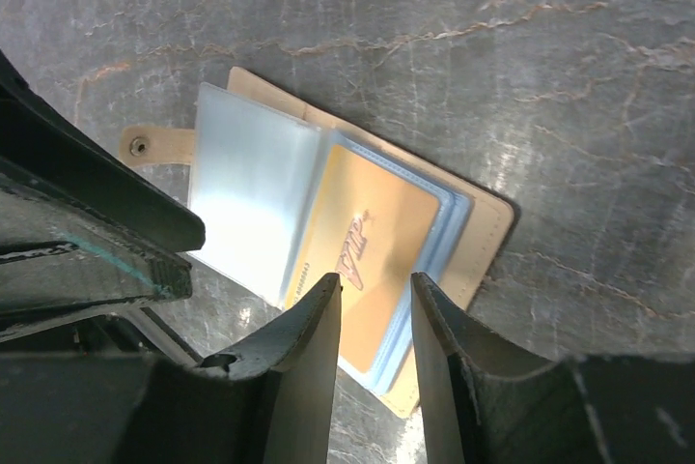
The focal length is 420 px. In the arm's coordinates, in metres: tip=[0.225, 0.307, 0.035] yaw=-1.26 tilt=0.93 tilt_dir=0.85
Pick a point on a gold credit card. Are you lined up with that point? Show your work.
Gold credit card: pixel (374, 212)
Going straight down, the gripper lands at: (400, 272)
Error right in the image ≈ -0.013 m
Error up in the image ≈ 0.023 m
Image right, in the arm's axes = (cos(yaw), sin(yaw)) = (cos(-1.26), sin(-1.26)) = (0.306, -0.952)
Image up, in the arm's axes = (-sin(yaw), cos(yaw)) = (0.952, 0.306)
Move = error right × image right + error up × image up = -0.013 × (0.306, -0.952) + 0.023 × (0.952, 0.306) = (0.018, 0.019) m
Goal = tip + move = (0.225, 0.307) + (0.018, 0.019) = (0.243, 0.326) m
Length of the move = √(0.018² + 0.019²) = 0.026 m
Lined up (within 0.02 m)? 0.026 ≥ 0.02, so no
